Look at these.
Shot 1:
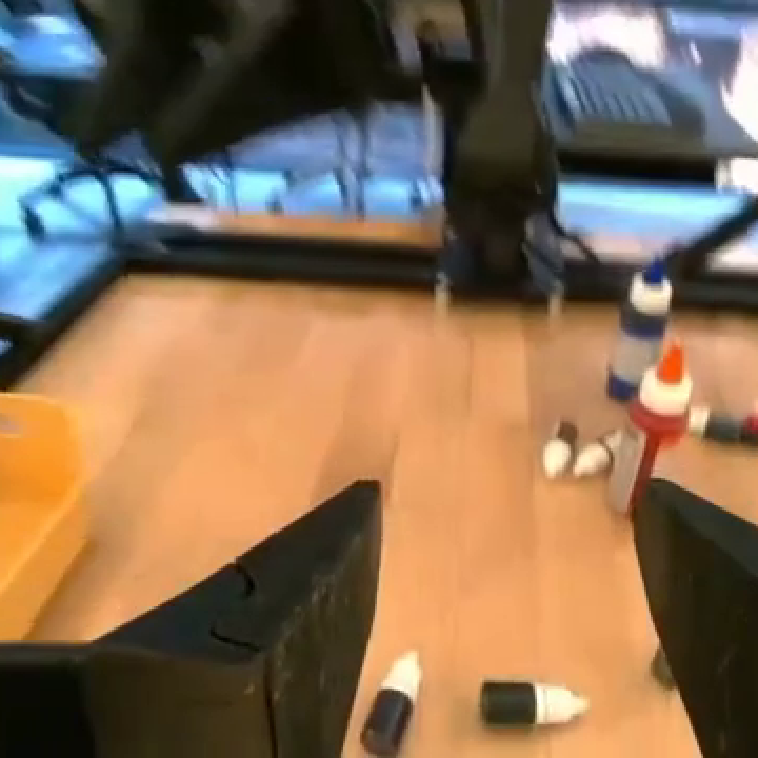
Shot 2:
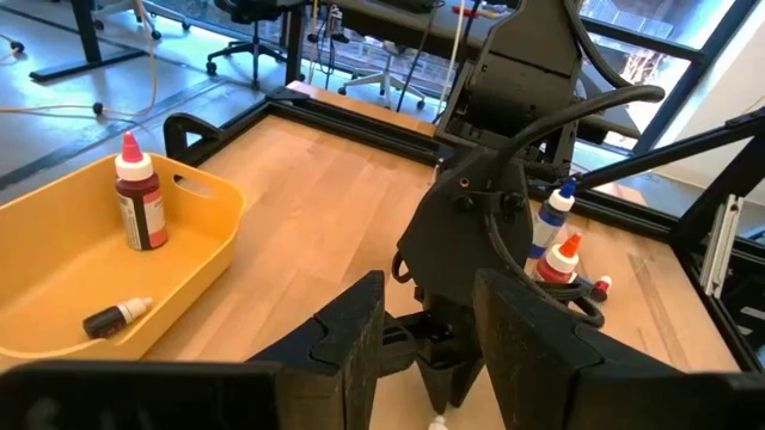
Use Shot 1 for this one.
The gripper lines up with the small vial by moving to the left.
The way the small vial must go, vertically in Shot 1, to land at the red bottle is up.
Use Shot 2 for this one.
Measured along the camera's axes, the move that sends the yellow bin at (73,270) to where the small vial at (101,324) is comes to 5.8 centimetres right, 3.6 centimetres down and 4.4 centimetres back.
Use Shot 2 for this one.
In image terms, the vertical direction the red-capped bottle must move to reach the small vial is down.
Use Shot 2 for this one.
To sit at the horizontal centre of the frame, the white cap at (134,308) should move right.
